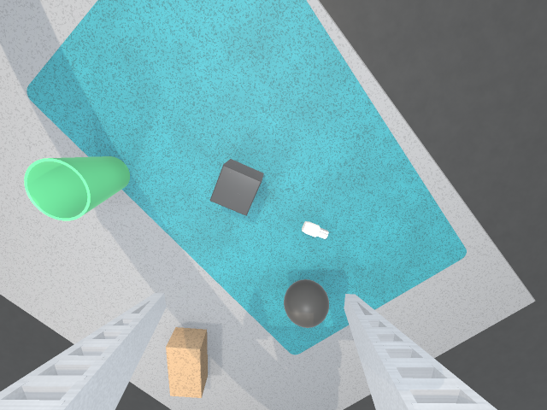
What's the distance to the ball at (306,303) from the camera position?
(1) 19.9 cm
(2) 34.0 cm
(2) 34.0 cm
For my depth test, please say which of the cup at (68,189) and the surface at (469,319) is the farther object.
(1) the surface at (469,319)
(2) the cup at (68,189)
(1) the surface at (469,319)
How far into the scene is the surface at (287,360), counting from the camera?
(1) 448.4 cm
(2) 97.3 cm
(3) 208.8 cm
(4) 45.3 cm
(4) 45.3 cm
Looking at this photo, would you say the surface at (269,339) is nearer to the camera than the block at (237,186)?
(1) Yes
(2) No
(2) No
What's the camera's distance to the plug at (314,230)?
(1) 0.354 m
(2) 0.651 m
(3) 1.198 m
(1) 0.354 m
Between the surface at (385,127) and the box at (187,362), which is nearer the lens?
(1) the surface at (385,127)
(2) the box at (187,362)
(1) the surface at (385,127)
